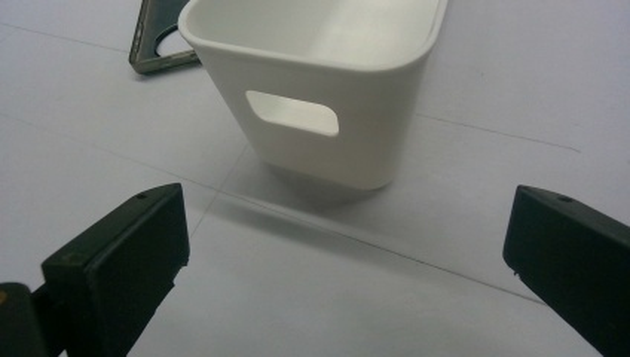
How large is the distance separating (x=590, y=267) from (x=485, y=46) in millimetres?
216

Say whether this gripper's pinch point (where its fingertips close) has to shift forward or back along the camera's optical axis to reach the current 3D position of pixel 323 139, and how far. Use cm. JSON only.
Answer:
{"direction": "forward", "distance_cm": 3.5}

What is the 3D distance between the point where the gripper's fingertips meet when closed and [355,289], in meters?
0.070

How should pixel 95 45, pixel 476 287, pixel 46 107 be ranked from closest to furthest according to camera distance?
pixel 476 287 < pixel 46 107 < pixel 95 45

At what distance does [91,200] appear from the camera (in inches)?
8.16

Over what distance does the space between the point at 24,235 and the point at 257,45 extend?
0.186 meters

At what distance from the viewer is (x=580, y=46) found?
0.736ft

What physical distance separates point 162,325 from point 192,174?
89 millimetres

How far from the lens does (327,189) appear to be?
0.191m

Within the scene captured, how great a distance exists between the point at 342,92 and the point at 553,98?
6.78 inches

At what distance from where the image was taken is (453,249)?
165 millimetres

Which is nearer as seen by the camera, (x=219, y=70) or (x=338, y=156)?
(x=219, y=70)

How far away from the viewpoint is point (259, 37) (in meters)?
0.188

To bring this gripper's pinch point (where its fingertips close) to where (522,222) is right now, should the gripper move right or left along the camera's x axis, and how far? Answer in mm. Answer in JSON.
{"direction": "right", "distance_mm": 45}

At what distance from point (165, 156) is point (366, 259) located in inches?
5.83

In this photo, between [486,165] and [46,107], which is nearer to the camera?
[486,165]

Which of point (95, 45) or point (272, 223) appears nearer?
point (272, 223)

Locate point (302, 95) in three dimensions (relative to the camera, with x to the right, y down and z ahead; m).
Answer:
(-0.005, -0.031, 0.123)

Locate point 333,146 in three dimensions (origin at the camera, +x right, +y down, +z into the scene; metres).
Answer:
(0.009, -0.015, 0.150)

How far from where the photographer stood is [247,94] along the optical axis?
13.9 centimetres

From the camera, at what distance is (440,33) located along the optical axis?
0.813ft

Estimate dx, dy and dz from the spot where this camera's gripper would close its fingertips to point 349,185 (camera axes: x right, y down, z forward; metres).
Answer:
(0.011, -0.003, 0.071)

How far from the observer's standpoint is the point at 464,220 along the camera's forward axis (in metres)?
0.172

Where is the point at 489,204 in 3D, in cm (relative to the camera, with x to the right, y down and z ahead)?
(9.5, 1.4, 17.5)

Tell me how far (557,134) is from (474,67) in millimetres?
70

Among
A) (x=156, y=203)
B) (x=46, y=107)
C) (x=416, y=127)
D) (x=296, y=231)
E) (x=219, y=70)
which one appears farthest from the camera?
(x=46, y=107)

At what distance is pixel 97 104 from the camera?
253mm
